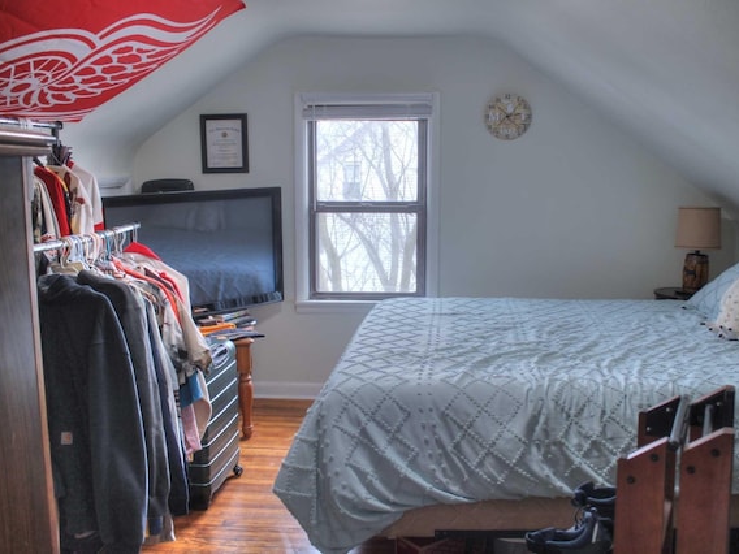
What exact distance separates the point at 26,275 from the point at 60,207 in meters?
1.70

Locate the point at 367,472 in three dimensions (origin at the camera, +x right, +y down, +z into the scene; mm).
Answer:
(-6, 591, 2147)

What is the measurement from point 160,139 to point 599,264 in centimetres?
271

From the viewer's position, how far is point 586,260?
4200 mm

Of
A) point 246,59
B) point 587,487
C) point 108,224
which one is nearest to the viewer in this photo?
point 587,487

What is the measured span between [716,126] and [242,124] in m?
2.58

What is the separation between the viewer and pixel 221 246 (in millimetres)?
3843

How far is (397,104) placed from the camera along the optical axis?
415cm

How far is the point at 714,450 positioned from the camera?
1.24 metres

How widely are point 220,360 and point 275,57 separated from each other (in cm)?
196

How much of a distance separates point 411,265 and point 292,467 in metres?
2.38

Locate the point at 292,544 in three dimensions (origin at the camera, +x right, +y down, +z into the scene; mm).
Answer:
(-290, 1002, 2674)

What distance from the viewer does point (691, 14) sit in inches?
78.5

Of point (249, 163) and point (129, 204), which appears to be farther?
point (249, 163)

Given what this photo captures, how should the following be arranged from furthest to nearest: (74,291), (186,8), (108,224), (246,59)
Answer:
(246,59), (108,224), (186,8), (74,291)

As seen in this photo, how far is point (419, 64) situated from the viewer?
162 inches

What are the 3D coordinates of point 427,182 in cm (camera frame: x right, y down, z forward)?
(35, -57, 429)

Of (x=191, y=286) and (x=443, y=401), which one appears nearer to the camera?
(x=443, y=401)

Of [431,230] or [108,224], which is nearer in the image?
[108,224]

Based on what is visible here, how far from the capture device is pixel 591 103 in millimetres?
3974

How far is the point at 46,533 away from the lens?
982 mm

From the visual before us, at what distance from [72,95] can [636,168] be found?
301cm

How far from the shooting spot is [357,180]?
4.35 m
